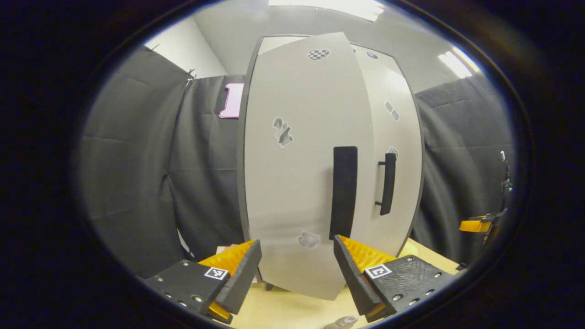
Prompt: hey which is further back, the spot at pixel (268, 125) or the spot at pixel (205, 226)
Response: The spot at pixel (205, 226).

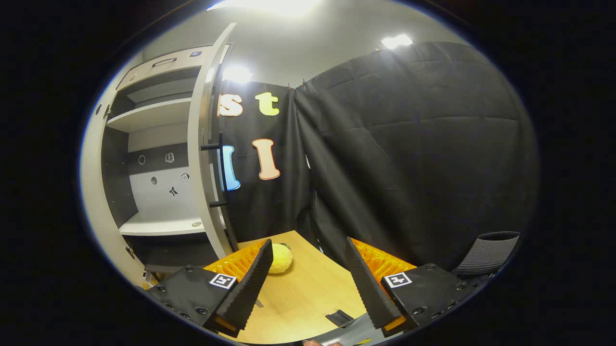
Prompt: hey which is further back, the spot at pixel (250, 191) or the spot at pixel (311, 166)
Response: The spot at pixel (311, 166).

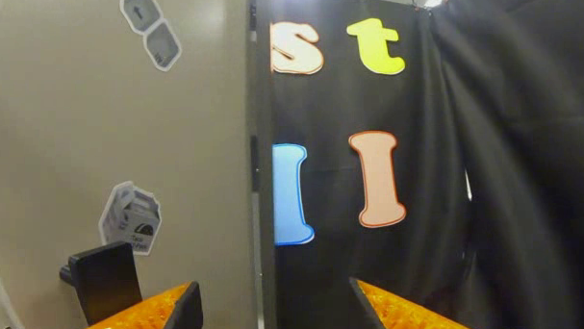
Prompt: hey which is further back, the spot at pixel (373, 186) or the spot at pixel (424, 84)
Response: The spot at pixel (424, 84).

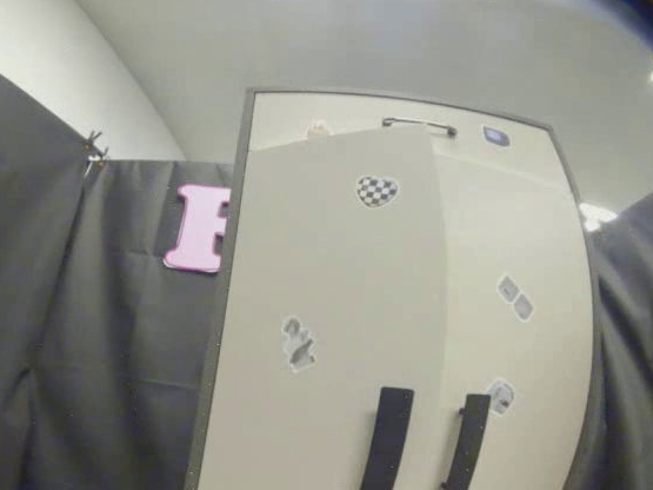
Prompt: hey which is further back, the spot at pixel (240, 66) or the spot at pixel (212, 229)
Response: The spot at pixel (240, 66).

